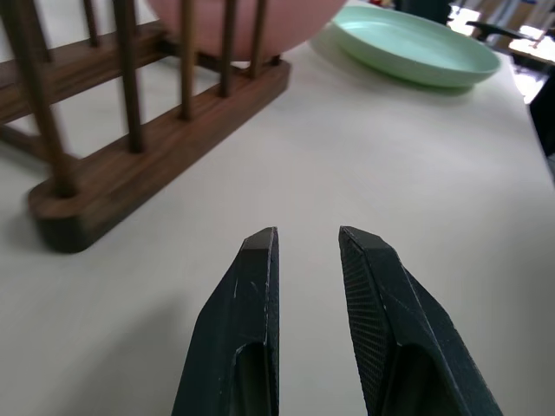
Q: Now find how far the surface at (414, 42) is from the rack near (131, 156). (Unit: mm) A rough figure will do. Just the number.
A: 420
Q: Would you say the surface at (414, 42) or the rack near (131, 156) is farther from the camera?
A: surface at (414, 42)
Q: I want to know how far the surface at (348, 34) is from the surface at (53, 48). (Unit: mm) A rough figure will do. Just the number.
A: 253
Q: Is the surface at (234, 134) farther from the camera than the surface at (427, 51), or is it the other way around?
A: surface at (427, 51)
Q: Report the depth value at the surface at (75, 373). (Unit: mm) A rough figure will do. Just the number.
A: 102
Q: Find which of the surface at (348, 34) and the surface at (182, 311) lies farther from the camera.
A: surface at (348, 34)
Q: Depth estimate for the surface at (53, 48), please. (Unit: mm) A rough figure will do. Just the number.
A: 214
